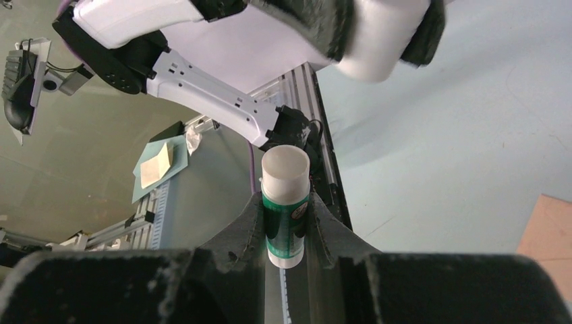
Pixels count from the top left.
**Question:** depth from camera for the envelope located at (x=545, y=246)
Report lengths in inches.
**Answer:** 13 inches.

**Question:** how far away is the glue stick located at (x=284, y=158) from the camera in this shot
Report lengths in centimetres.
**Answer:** 11 centimetres.

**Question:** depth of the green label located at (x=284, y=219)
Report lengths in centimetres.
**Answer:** 12 centimetres.

